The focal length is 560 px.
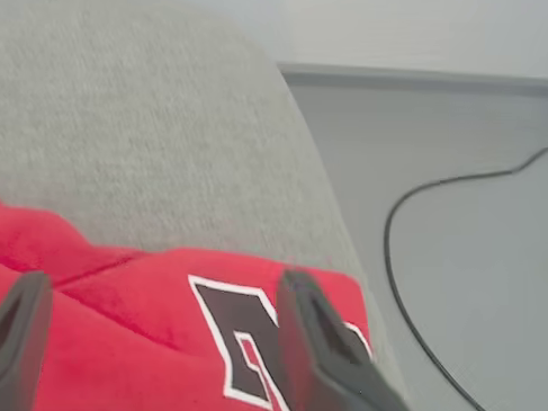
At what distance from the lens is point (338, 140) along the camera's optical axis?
2.886 ft

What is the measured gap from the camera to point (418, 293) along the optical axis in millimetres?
788

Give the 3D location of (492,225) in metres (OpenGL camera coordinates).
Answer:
(0.313, -0.029, -0.901)

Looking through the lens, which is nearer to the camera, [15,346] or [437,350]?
[15,346]

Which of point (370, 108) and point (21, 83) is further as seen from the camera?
point (370, 108)

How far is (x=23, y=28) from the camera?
30.8 cm

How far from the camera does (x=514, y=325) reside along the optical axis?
82.0cm

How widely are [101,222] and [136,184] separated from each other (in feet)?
0.105

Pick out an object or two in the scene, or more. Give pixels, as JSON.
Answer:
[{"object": "black cable", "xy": [476, 407]}]

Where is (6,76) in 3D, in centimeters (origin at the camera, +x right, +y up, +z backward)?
(-14.5, 7.1, -28.0)

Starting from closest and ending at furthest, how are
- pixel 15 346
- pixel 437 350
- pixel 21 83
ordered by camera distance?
pixel 15 346, pixel 21 83, pixel 437 350

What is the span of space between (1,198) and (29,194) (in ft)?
0.044

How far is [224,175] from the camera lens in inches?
11.62

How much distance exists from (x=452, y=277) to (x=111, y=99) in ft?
2.083

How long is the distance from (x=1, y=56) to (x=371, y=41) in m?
0.663

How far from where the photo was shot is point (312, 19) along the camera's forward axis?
78.1 centimetres

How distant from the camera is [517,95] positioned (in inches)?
43.18

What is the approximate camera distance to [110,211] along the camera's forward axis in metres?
0.261
